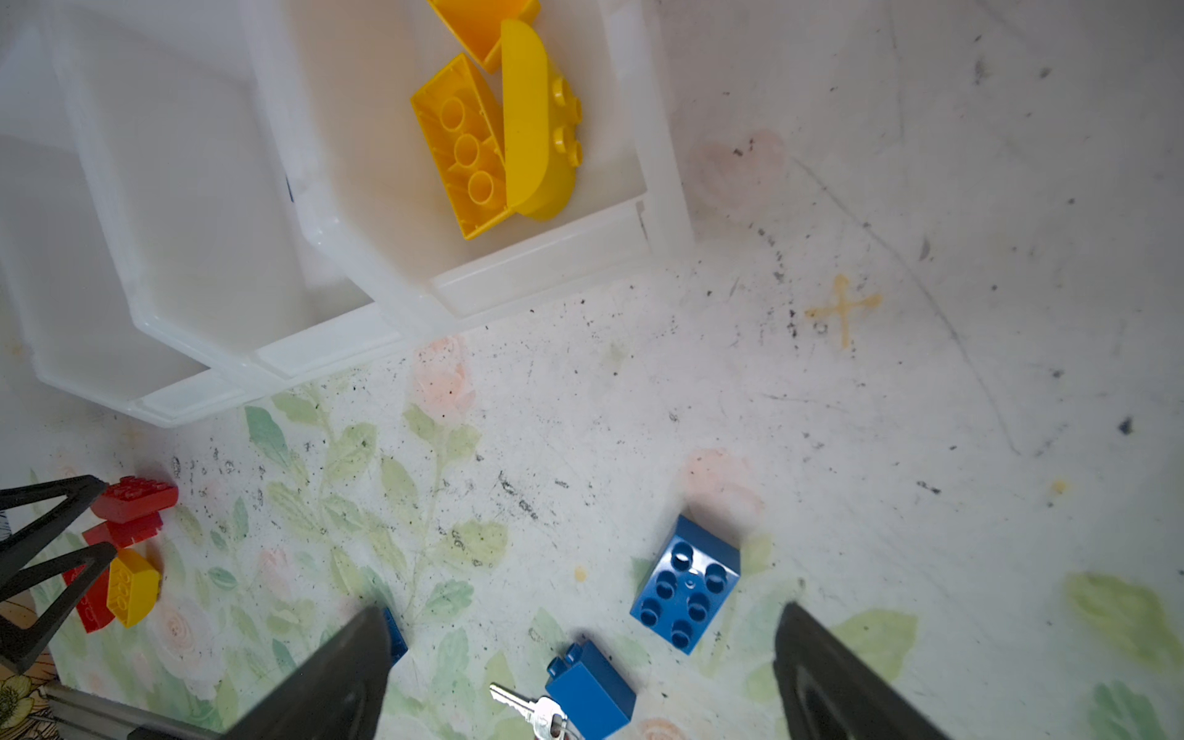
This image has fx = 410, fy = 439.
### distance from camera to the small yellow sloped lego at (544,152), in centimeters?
16 centimeters.

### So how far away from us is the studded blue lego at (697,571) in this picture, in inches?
7 inches.

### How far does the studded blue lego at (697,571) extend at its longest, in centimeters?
5 centimeters.

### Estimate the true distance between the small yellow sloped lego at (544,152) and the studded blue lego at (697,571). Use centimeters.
18 centimeters.

